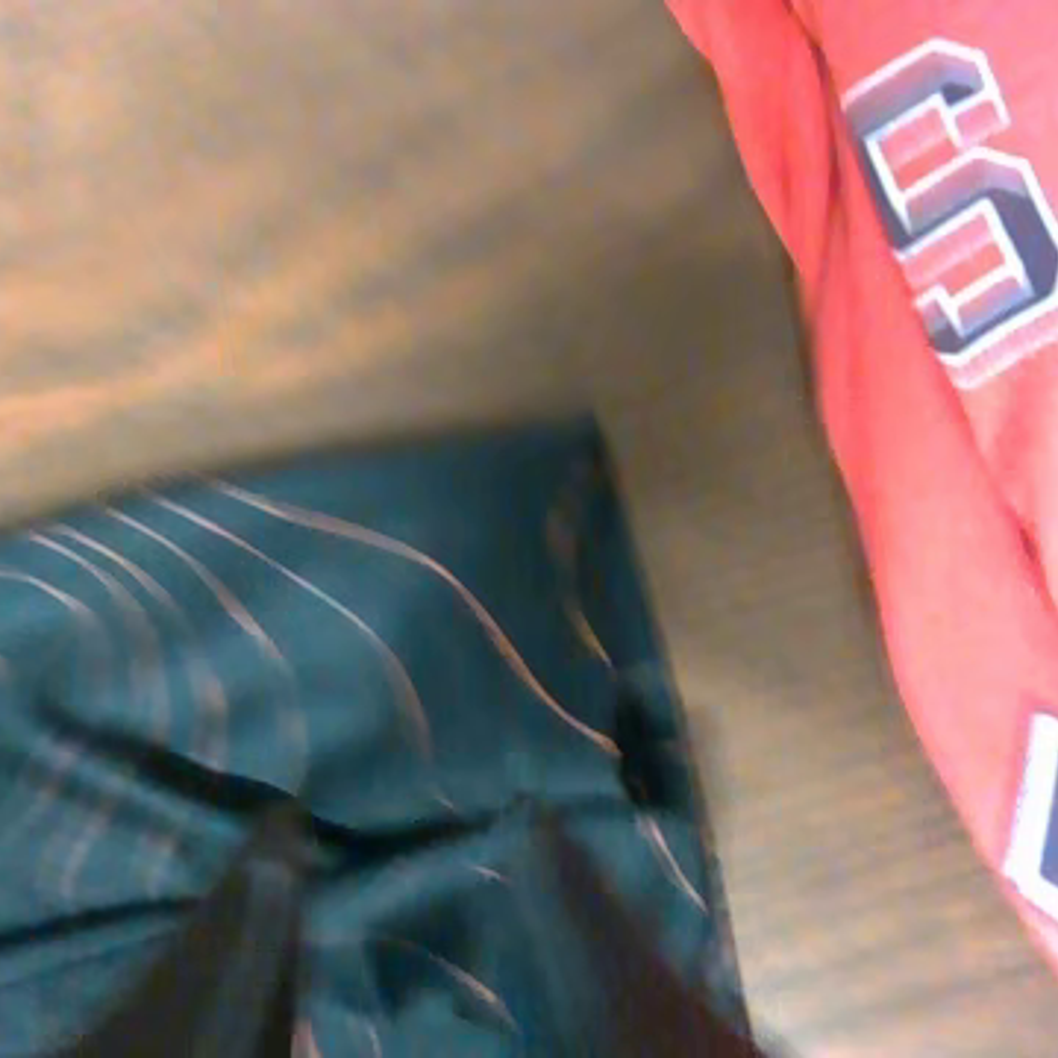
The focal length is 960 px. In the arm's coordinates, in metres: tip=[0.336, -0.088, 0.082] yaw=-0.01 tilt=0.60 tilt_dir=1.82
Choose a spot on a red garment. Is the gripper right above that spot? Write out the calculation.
Red garment: at (1047, 171)
Where the gripper would land: (477, 774)
Error right in the picture: about 0.098 m
Error up in the picture: about 0.103 m
Picture right, in the arm's axes = (cos(yaw), sin(yaw)) = (cos(-0.01), sin(-0.01)) = (1.000, -0.010)
Picture up, in the arm's axes = (-sin(yaw), cos(yaw)) = (0.010, 1.000)
Move = error right * picture right + error up * picture up = 0.098 * (1.000, -0.010) + 0.103 * (0.010, 1.000) = (0.099, 0.102) m
Target = tip + move = (0.336, -0.088) + (0.099, 0.102) = (0.435, 0.014) m
Length of the move = sqrt(0.099^2 + 0.102^2) = 0.142 m
Lined up (within 0.02 m)? 0.142 >= 0.02, so no
